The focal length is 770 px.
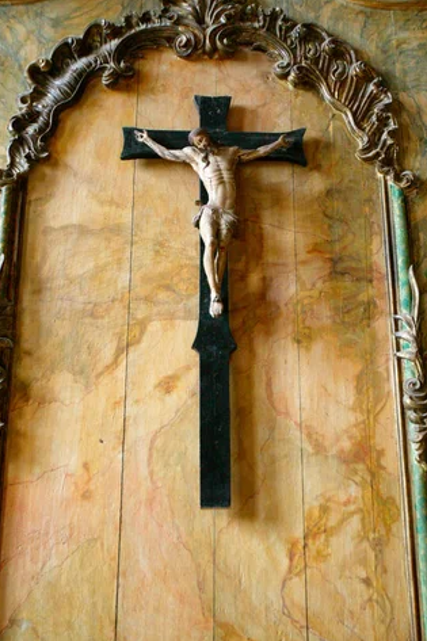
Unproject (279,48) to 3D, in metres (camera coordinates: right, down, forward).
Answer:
(0.28, -1.14, 3.28)

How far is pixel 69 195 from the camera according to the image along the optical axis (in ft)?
10.2

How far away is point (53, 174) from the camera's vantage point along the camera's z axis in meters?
3.13

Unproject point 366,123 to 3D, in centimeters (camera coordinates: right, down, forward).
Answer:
(63, -81, 322)

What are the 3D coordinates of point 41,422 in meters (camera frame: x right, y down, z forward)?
(-0.63, 0.37, 2.82)

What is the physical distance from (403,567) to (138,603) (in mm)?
939

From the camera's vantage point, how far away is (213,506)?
266 cm

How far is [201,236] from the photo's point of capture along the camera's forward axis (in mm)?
2986

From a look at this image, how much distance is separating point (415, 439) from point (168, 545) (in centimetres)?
97

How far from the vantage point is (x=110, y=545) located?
2693 mm

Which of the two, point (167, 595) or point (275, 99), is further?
point (275, 99)

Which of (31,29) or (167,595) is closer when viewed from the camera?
(167,595)

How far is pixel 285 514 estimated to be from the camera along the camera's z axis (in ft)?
9.03

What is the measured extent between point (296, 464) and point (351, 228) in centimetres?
98

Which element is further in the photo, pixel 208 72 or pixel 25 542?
pixel 208 72

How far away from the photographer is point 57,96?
319cm

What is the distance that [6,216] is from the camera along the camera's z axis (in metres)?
3.02

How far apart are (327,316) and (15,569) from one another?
4.82ft

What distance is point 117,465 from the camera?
109 inches

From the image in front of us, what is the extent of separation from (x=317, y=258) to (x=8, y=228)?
3.96 feet

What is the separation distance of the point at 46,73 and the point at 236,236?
1.04m
